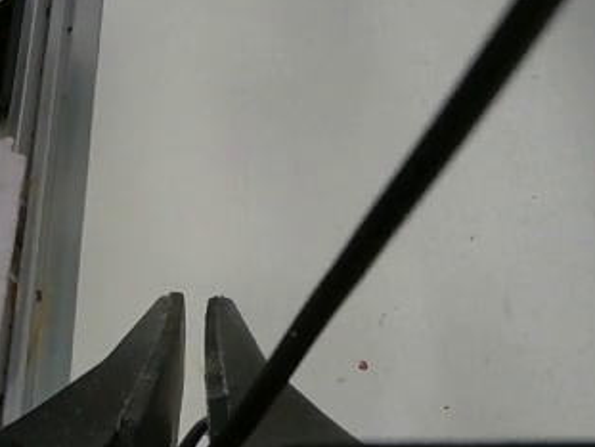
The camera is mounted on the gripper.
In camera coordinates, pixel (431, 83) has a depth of forty centimetres.
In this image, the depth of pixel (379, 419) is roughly thirty-two centimetres.
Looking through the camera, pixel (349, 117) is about forty centimetres away.
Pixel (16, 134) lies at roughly forty-five centimetres from the camera.
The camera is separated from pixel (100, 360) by ten centimetres.
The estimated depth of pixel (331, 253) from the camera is thirty-seven centimetres.
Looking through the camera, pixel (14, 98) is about forty-six centimetres away.
